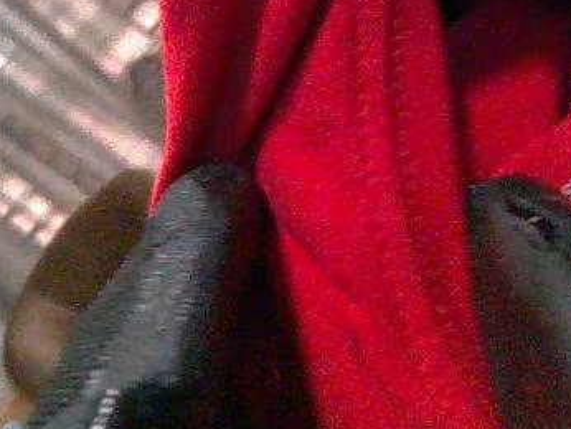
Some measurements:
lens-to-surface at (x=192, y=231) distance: 3.2 inches
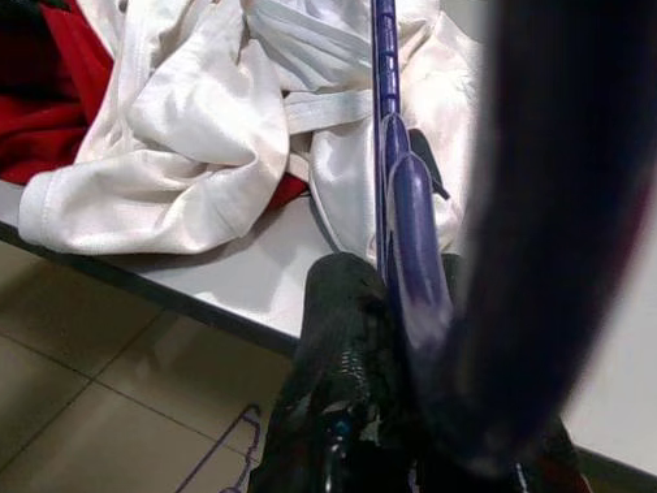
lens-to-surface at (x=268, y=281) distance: 10.5 inches
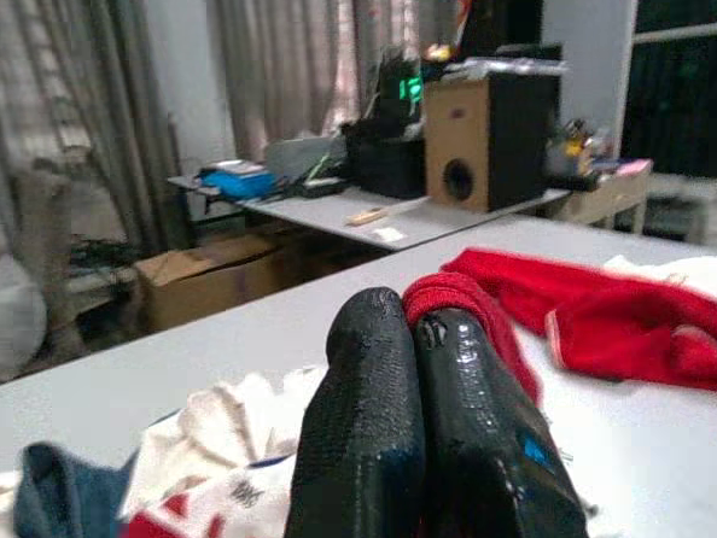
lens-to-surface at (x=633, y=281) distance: 25.5 inches
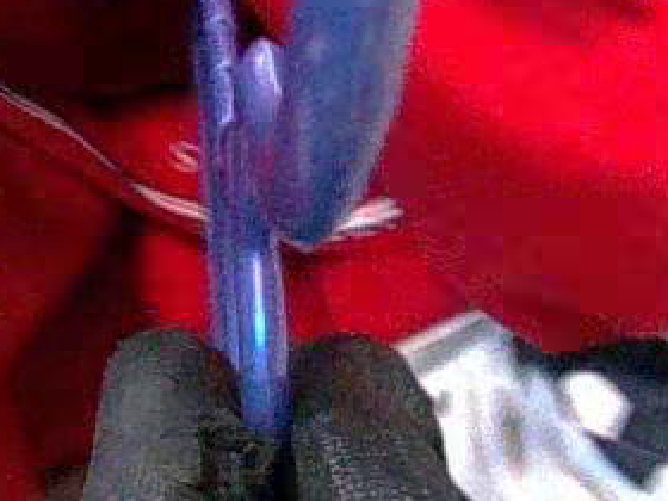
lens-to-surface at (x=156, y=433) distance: 2.8 inches
